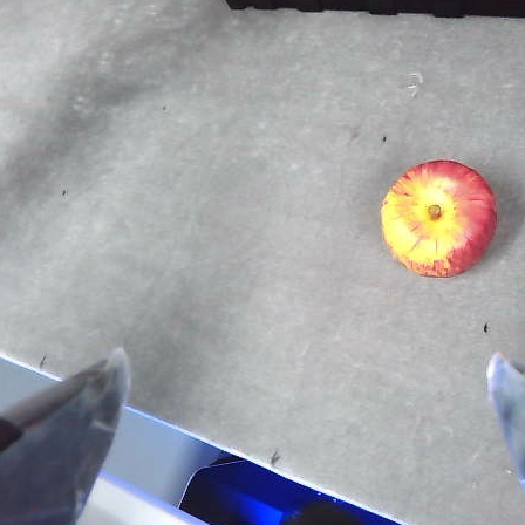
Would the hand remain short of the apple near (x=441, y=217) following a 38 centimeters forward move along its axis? No.
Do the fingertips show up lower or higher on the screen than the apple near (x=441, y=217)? Lower.
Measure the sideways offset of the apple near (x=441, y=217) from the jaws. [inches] right: 3.0
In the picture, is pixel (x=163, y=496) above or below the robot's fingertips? Below.
